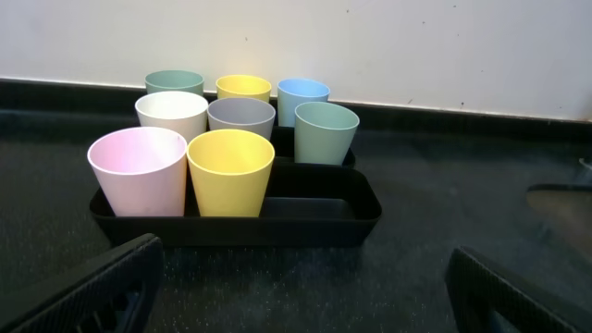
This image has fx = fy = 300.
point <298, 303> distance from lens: 0.238 m
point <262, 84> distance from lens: 0.421 m
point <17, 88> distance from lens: 0.437 m
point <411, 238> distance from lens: 0.316 m
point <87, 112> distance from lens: 0.467 m
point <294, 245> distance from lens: 0.283 m
